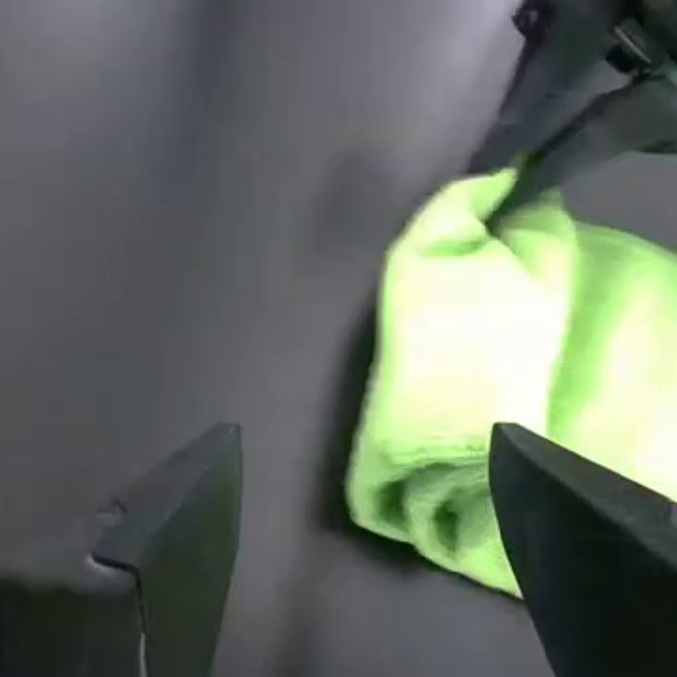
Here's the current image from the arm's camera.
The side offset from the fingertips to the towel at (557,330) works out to 7.2 cm right.
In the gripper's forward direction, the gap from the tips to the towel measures 9.3 cm.
